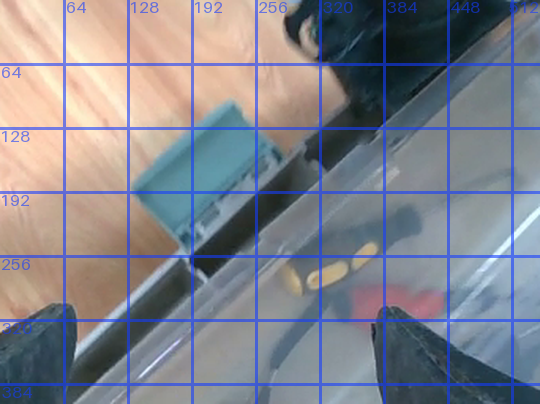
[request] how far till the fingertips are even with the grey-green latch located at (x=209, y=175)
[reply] 20.2 centimetres or so.
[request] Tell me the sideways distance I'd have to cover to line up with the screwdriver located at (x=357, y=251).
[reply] 6.0 centimetres to the right or so.
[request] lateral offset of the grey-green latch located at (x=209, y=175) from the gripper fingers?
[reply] It comes to 1.9 centimetres to the left.
